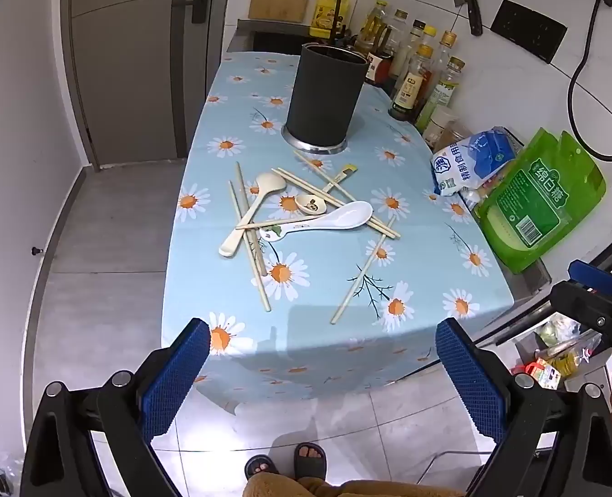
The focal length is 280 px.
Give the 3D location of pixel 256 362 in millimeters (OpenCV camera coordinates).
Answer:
(-54, 122, 280)

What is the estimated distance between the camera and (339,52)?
387 millimetres

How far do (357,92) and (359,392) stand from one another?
3.570 feet

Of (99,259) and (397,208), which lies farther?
(99,259)

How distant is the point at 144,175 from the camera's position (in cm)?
151.4

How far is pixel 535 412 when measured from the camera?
0.046m

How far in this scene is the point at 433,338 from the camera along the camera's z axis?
1.139 feet

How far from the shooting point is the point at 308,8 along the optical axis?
3.105ft

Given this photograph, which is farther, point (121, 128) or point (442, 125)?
point (121, 128)

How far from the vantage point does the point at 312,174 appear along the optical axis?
0.413 meters

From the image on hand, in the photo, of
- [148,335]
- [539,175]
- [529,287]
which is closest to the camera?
[539,175]

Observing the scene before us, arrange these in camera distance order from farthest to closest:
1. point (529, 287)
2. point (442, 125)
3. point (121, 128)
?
point (121, 128) → point (442, 125) → point (529, 287)

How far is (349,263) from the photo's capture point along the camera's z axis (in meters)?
0.329

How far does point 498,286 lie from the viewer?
349 mm

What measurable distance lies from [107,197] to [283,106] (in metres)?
1.434

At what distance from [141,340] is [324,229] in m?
1.060

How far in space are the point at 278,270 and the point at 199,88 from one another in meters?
1.391

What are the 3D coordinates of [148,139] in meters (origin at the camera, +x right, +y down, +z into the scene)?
(-0.968, -0.654, 1.427)

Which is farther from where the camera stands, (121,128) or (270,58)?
(121,128)

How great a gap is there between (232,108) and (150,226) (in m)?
1.086

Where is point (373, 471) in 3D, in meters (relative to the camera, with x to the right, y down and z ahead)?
(0.253, 0.908, 0.850)

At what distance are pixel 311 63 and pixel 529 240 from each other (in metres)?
0.422

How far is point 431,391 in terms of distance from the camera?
1093 millimetres
